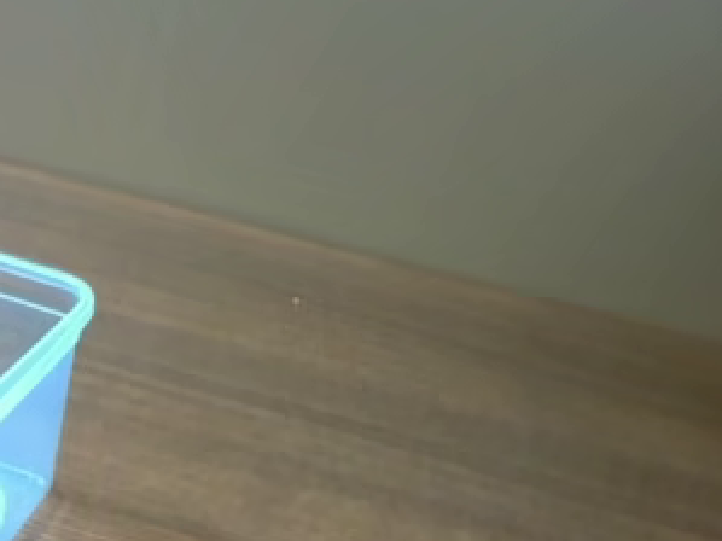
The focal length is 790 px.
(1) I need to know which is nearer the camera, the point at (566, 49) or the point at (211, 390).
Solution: The point at (211, 390) is closer to the camera.
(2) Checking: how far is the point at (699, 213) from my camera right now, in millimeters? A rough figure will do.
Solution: Looks like 606 millimeters.
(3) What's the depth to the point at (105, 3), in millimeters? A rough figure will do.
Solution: Looks like 585 millimeters.
